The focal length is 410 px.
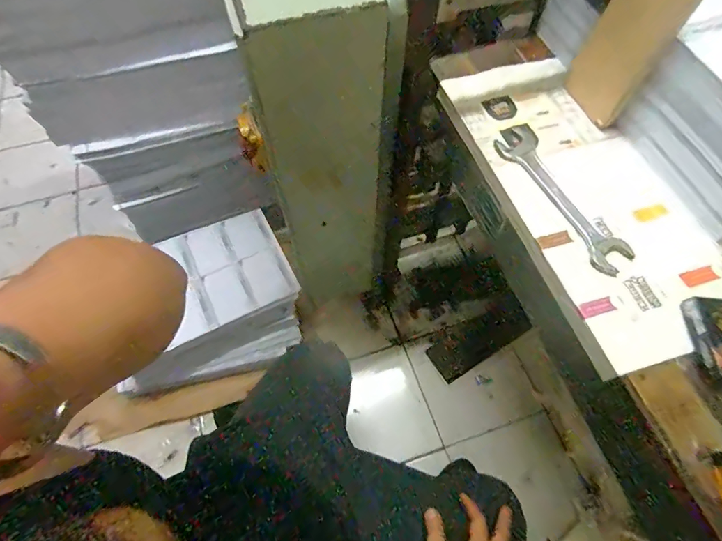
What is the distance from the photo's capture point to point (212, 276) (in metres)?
1.043

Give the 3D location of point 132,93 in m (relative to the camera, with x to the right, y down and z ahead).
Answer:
(-0.466, -0.360, 0.838)

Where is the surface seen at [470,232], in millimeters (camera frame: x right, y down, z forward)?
(317, -110, 1196)

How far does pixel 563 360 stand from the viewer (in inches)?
42.50

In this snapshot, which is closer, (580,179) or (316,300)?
(580,179)

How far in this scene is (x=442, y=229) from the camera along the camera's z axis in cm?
122.5

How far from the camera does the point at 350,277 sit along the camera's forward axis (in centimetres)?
126.4

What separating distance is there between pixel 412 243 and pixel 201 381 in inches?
27.63

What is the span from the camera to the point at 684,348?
1.444 feet

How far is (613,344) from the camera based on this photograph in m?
0.450

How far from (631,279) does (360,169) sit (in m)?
0.824

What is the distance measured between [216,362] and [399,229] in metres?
0.637

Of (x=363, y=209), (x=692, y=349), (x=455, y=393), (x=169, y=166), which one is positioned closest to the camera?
(x=692, y=349)

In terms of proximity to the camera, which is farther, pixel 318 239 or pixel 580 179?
pixel 318 239

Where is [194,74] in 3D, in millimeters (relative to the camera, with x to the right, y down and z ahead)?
(-345, -404, 852)

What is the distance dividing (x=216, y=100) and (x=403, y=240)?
0.627m

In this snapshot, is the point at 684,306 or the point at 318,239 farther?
the point at 318,239

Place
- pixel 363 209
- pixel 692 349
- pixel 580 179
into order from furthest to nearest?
pixel 363 209 > pixel 580 179 > pixel 692 349

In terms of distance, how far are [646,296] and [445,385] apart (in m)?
0.725

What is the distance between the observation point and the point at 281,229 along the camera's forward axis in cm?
123.3

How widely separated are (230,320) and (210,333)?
0.054m

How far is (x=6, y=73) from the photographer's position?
2.400ft

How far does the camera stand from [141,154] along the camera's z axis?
944 mm
